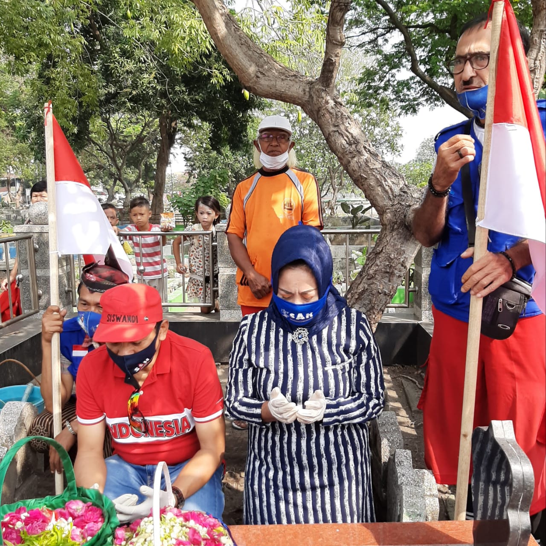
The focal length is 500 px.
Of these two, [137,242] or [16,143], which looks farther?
[16,143]

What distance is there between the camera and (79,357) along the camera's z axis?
279 centimetres

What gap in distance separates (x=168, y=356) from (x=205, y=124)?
1700cm

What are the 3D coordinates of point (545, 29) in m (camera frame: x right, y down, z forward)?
(1.87, -1.67, 3.45)

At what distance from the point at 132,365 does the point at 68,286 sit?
4.59 meters

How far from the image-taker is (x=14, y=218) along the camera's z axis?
33.7 metres

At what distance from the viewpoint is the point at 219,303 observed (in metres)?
5.91

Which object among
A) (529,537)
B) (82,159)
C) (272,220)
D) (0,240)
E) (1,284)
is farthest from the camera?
(82,159)

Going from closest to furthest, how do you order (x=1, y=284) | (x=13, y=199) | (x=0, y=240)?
(x=0, y=240)
(x=1, y=284)
(x=13, y=199)

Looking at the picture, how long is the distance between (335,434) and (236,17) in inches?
337

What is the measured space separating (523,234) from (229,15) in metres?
2.75

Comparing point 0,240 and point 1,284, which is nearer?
point 0,240

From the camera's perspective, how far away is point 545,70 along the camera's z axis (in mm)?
3791

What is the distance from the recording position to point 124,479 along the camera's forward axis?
7.09 ft

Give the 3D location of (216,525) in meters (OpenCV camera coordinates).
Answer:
(-0.15, 0.66, 1.31)

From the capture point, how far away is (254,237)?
3.43 meters

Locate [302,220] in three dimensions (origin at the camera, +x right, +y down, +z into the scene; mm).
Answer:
(201, -364, 3455)

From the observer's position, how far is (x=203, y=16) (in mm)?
3369

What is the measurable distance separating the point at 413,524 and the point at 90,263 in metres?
2.11

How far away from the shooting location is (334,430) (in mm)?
2129

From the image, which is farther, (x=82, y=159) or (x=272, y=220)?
(x=82, y=159)

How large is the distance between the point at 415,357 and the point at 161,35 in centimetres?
758

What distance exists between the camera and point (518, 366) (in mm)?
2053
